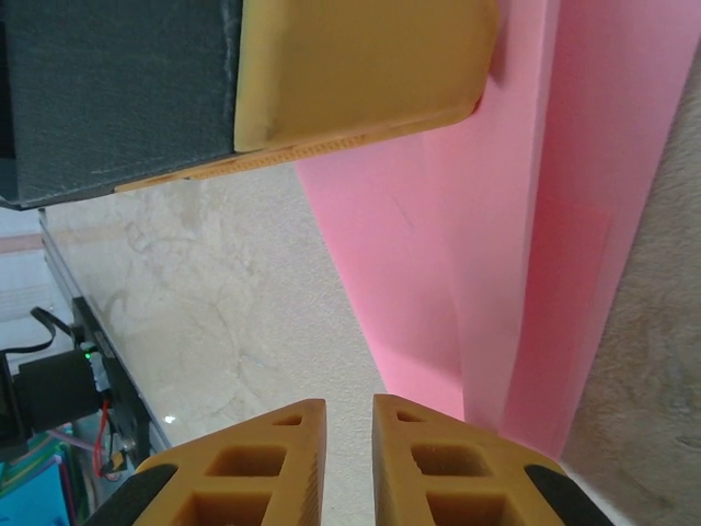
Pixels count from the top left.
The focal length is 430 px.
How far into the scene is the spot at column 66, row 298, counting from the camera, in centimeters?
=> 52.9
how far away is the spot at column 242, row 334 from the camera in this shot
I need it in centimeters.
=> 18.9
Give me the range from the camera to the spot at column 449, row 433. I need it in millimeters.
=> 74
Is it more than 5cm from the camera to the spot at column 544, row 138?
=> yes
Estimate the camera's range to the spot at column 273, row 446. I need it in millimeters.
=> 72
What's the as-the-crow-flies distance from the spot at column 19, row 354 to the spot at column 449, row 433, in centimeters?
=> 45.8
